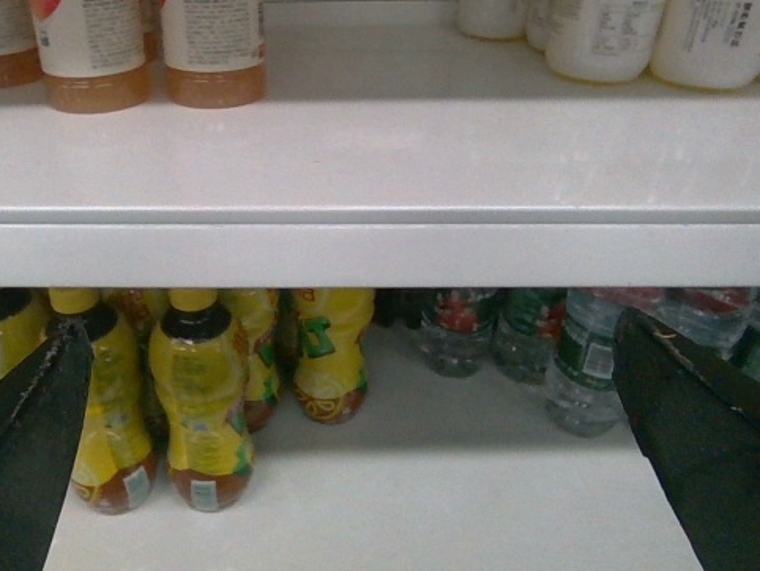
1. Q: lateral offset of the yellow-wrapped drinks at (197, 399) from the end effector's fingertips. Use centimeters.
6.6 cm to the left
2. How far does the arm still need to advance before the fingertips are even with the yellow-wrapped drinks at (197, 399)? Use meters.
0.212 m
